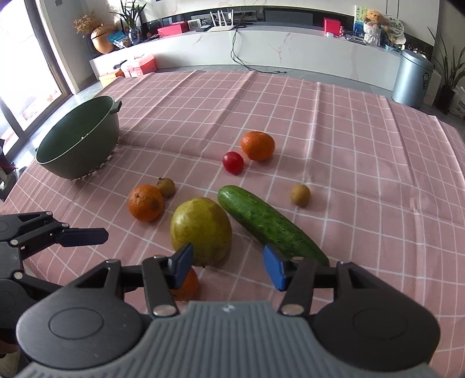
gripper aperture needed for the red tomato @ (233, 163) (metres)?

0.03

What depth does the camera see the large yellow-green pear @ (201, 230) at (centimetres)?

19

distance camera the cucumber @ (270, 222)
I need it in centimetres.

21

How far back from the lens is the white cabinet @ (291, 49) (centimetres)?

128

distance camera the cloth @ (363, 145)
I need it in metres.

0.31

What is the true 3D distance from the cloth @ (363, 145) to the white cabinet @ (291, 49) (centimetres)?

140

